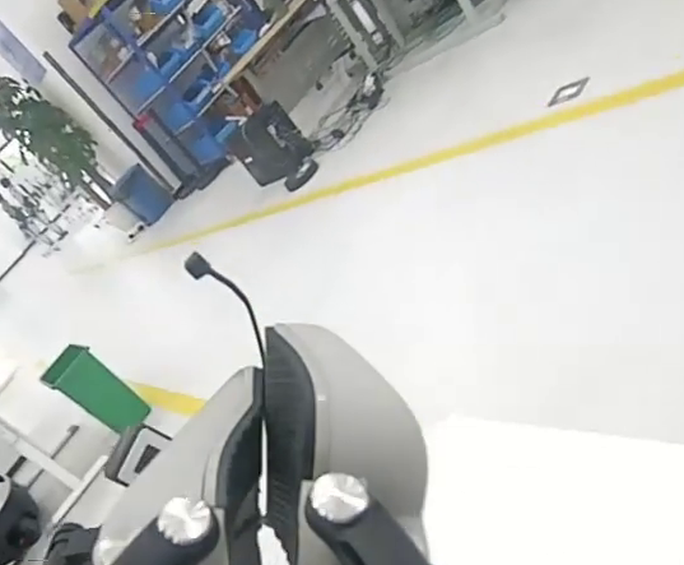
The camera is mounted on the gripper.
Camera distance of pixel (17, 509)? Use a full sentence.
The z-distance from the camera to pixel (17, 509) is 92.6 in.

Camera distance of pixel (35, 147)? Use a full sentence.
The z-distance from the camera to pixel (35, 147) is 209.9 in.

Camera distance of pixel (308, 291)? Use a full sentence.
The z-distance from the camera to pixel (308, 291) is 101.2 in.

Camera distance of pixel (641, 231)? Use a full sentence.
The z-distance from the camera to pixel (641, 231) is 65.2 in.

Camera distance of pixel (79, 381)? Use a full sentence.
The z-distance from the camera to pixel (79, 381) is 95.3 in.

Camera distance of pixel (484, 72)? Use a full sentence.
The z-distance from the camera to pixel (484, 72) is 124.1 in.

